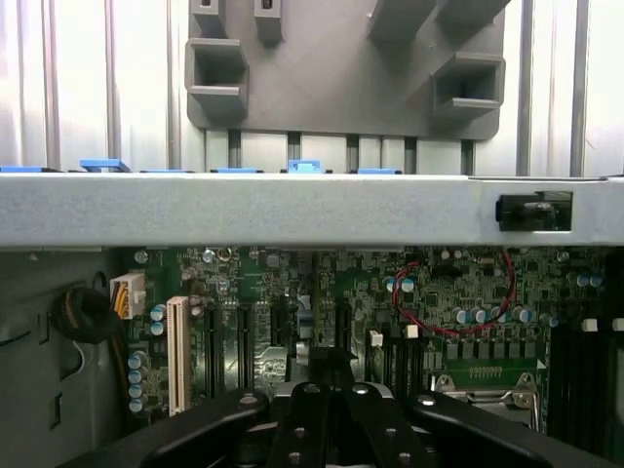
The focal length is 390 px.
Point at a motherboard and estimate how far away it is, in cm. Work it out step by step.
Pixel: (250, 307)
Edges: (127, 327), (550, 339)
Span in pixels = √((550 − 127)² + (339 − 327)²) = 423 px
True span ≈ 27.4 cm
Depth = focal length × true span / span in pixels = 390 × 27.4 / 423 = 25.3 cm
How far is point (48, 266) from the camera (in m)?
0.174
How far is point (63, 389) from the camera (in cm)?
18.8
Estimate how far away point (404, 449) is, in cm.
7.8
